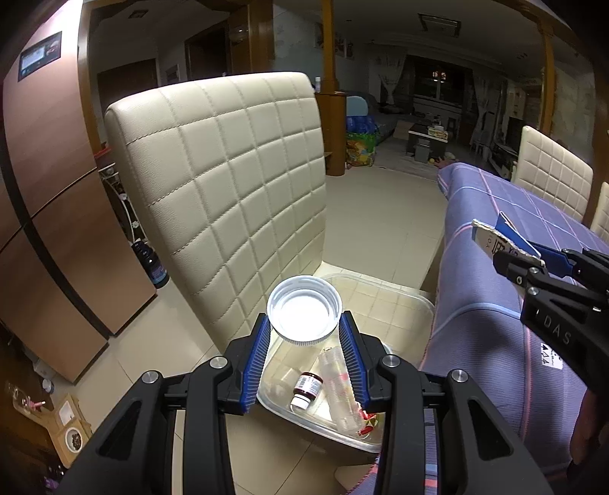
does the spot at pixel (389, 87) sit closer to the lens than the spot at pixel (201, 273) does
No.

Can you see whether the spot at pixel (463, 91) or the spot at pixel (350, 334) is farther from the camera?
The spot at pixel (463, 91).

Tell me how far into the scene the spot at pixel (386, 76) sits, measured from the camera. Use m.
4.06 meters.

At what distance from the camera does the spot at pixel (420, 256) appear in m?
1.36 meters.

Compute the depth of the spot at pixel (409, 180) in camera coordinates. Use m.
2.25 meters.

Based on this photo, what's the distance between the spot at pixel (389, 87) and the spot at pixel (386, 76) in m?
0.31 meters.

